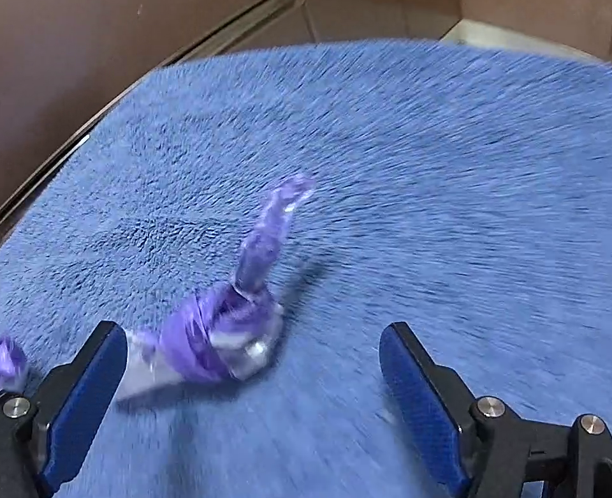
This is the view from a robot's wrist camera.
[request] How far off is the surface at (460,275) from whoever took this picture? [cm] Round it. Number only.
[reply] 15
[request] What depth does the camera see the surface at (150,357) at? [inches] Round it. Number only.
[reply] 5
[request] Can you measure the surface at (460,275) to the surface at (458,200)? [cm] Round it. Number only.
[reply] 4
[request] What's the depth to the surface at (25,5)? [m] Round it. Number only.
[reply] 0.27
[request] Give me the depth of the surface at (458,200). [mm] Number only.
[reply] 166
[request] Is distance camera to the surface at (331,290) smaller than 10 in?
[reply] yes
